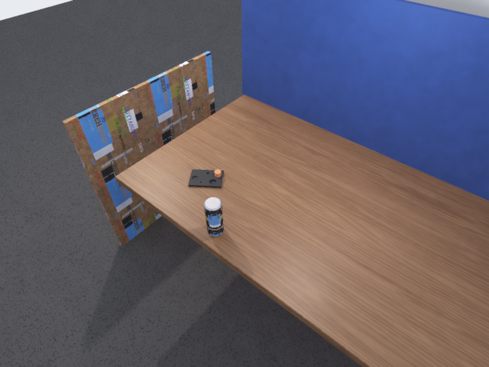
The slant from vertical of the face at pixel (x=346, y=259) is 90°.
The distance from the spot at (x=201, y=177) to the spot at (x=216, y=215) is 11.2 inches.
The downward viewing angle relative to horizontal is 45°.
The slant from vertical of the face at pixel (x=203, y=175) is 90°.
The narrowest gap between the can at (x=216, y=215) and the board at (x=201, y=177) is 6.4 inches.
